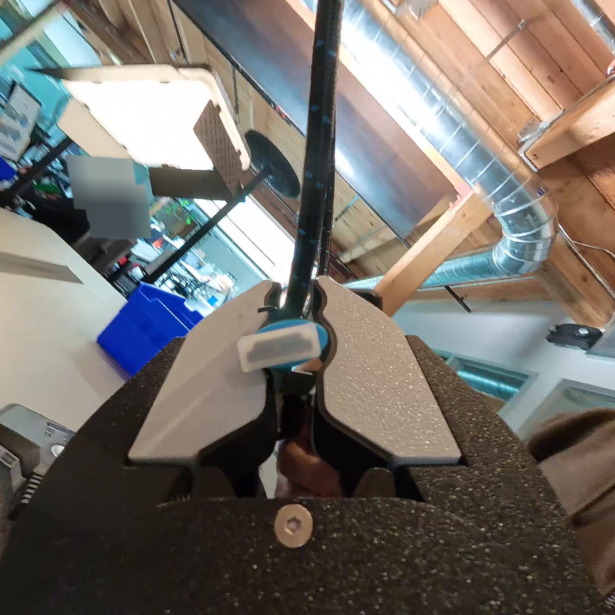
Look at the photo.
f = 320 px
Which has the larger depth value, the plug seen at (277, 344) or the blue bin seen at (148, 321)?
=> the blue bin
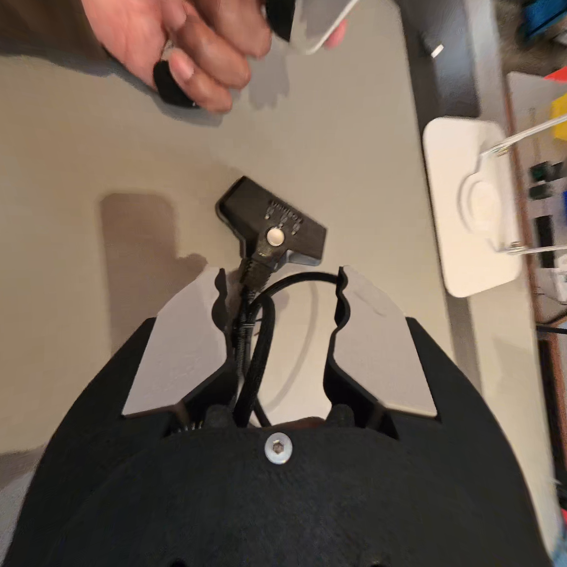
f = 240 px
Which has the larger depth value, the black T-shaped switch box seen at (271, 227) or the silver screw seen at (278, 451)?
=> the black T-shaped switch box
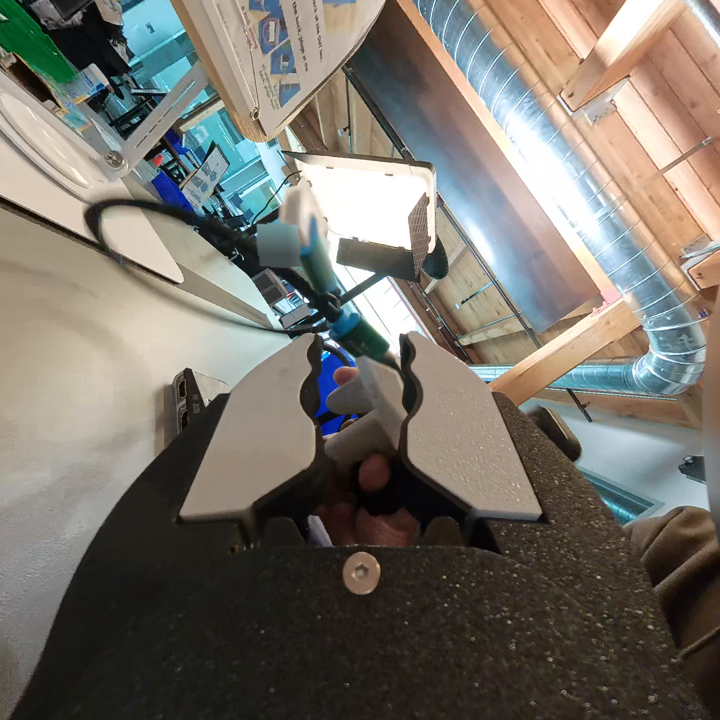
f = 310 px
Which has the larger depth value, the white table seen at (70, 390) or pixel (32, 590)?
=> the white table seen at (70, 390)
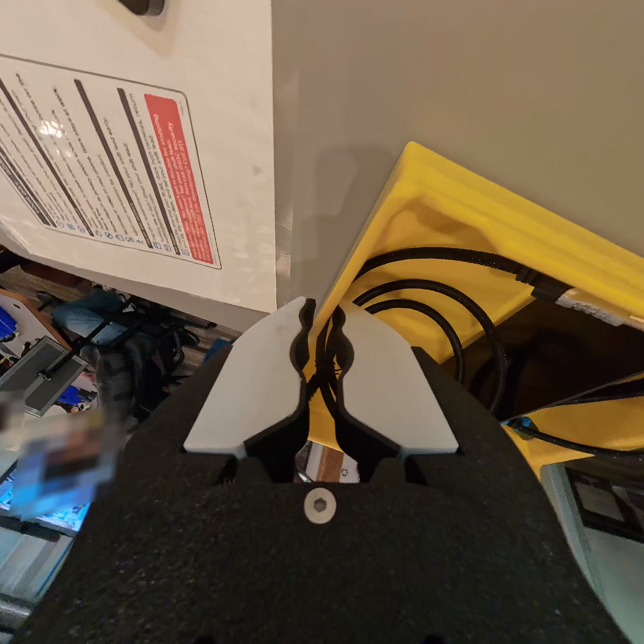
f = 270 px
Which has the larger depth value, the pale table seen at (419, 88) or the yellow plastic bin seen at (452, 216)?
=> the pale table
